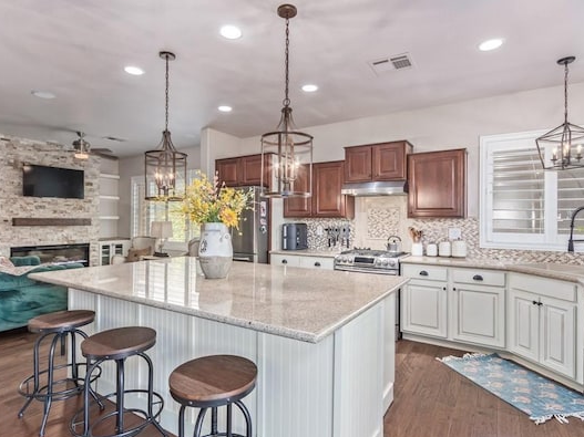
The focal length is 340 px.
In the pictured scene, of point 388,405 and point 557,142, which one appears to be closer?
point 388,405

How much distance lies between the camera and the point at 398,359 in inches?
133

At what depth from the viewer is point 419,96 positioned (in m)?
3.88

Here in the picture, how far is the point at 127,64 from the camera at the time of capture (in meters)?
3.08

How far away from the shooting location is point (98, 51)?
9.33ft

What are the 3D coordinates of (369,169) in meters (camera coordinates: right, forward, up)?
(0.96, 4.27, 0.61)

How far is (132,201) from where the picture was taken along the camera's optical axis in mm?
7719

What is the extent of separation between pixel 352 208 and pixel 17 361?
13.4ft

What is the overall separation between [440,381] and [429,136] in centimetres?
279

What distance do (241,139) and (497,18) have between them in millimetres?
4120

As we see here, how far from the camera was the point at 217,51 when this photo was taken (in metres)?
2.83

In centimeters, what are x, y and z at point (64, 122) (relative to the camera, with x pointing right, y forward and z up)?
(-334, 498, 142)

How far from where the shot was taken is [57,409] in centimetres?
243

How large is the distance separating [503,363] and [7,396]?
4.24m

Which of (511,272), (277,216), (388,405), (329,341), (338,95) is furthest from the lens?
(277,216)

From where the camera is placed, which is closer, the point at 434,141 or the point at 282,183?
the point at 282,183

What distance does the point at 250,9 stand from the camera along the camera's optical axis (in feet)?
7.45

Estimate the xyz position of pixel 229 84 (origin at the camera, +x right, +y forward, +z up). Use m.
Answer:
(-0.65, 3.55, 1.39)

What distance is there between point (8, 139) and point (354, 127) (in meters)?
5.77

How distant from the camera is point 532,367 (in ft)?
10.2

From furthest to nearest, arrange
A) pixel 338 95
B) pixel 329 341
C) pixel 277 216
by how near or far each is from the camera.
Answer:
pixel 277 216 → pixel 338 95 → pixel 329 341

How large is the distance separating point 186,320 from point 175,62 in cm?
227

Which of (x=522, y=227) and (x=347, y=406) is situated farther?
(x=522, y=227)
